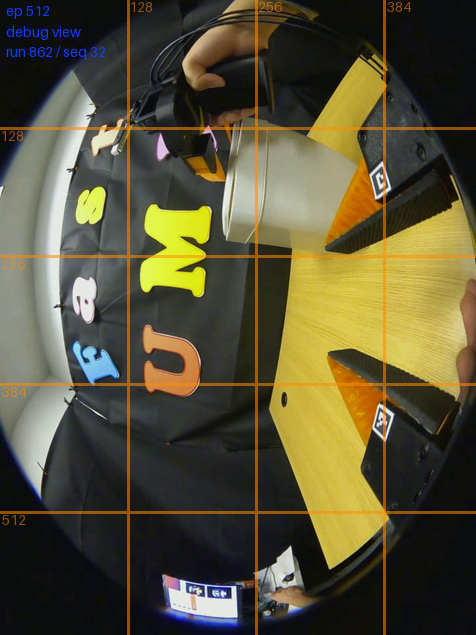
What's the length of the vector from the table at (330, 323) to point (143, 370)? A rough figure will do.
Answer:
824 millimeters
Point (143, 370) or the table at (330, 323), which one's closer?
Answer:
the table at (330, 323)
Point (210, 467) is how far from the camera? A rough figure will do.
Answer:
725 millimeters
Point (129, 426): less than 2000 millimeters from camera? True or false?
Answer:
true
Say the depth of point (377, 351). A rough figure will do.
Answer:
262 millimeters
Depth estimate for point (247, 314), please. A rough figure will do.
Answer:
767 millimeters
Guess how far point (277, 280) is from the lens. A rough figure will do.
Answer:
753 millimeters
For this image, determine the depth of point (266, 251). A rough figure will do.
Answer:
733 millimeters
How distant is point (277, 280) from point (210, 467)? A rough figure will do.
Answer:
835 millimeters
